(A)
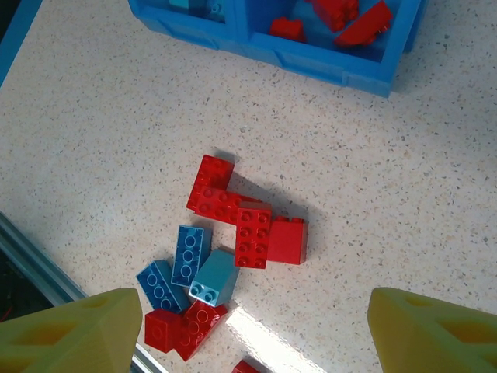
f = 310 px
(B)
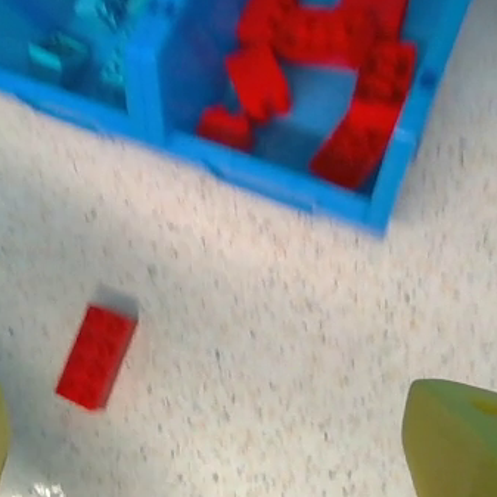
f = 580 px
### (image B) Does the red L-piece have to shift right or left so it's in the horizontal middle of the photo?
right

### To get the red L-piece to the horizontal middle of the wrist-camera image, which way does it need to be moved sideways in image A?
left

